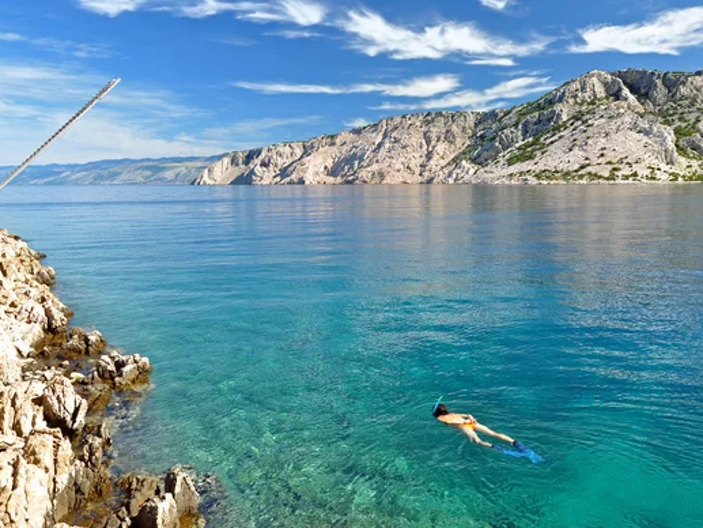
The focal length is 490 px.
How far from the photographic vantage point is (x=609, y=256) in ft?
159

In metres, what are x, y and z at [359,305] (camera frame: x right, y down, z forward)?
(0.57, 2.94, 34.44)

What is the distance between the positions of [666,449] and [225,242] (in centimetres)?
5925

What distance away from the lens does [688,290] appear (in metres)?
34.6

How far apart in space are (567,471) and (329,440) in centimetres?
806

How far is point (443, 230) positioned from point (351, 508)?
62.2m

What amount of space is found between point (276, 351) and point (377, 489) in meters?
12.7

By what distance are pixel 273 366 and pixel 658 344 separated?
773 inches

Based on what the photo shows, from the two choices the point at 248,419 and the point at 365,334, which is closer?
the point at 248,419

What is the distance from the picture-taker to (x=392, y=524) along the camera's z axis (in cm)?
1362

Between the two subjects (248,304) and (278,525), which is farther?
(248,304)

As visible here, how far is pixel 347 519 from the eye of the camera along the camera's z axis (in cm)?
1386

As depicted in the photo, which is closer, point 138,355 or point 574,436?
point 574,436

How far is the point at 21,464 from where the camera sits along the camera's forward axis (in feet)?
42.4

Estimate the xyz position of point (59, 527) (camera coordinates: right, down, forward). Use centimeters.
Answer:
(-731, 658, 1211)

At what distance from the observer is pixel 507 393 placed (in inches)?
815

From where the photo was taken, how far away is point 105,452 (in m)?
17.1

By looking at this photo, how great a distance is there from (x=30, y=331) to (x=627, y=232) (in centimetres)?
6716

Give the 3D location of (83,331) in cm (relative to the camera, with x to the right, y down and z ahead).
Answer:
(-1600, 403, 2895)

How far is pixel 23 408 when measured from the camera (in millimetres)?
15411

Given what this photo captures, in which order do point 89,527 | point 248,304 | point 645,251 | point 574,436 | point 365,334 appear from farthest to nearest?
1. point 645,251
2. point 248,304
3. point 365,334
4. point 574,436
5. point 89,527

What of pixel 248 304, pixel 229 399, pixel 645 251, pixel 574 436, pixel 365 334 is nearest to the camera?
pixel 574 436

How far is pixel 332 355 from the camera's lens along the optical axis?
1019 inches
